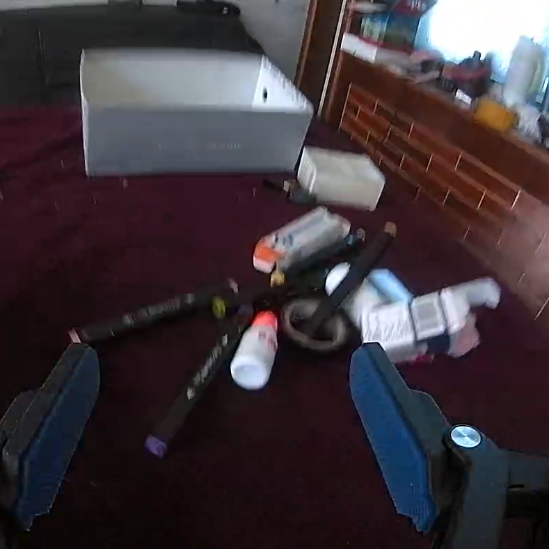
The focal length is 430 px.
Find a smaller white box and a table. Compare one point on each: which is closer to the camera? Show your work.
Smaller white box: at (348, 178), depth ~ 50.8 cm
Table: at (94, 216), depth ~ 43.0 cm
Depths: 43.0 < 50.8
Closer: table
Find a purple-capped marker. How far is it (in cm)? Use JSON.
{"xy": [198, 383], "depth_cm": 27.2}
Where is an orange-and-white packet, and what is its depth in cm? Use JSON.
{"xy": [299, 241], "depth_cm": 41.7}
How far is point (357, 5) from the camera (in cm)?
116.3
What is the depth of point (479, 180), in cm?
92.9
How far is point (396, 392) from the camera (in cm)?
8.6
